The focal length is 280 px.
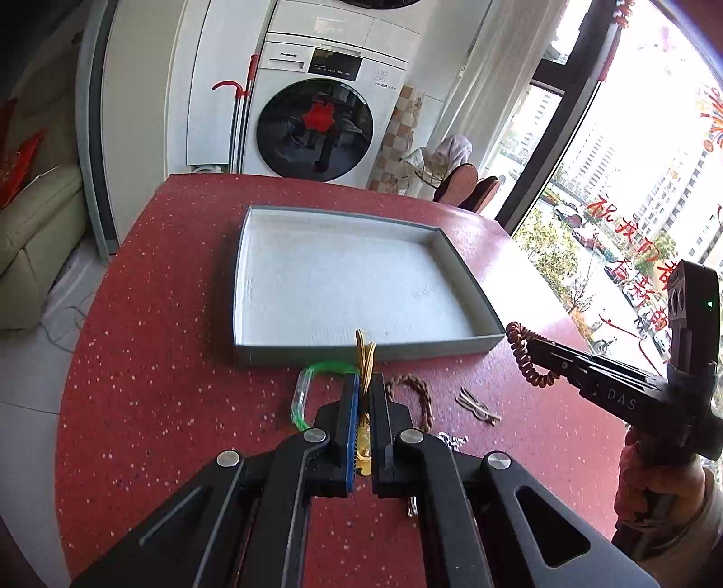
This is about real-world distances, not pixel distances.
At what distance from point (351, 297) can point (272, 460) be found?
254mm

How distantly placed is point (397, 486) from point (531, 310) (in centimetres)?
45.9

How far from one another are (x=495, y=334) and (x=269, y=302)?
9.84 inches

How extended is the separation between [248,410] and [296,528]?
0.594 feet

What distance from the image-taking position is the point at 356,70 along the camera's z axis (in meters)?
0.796

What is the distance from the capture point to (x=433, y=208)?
55.8 cm

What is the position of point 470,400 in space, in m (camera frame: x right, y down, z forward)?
(0.112, 0.096, 0.267)

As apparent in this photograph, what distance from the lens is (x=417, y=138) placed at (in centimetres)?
119.3

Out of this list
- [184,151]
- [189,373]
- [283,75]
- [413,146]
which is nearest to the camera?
[189,373]

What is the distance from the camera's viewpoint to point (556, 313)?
0.451m

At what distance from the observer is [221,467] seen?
0.057 meters

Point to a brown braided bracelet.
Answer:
(416, 386)

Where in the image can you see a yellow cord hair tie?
(365, 357)

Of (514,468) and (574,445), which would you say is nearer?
(514,468)

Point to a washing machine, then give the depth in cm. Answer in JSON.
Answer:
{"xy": [316, 121], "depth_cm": 93.9}

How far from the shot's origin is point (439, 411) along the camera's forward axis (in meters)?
0.252

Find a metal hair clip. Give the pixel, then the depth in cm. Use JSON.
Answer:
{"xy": [476, 405], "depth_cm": 26.5}

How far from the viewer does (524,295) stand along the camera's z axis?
0.449 meters

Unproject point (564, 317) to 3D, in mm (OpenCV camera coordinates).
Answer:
(398, 17, 451)

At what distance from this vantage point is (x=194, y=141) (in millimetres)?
847

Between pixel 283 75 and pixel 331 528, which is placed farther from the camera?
pixel 283 75
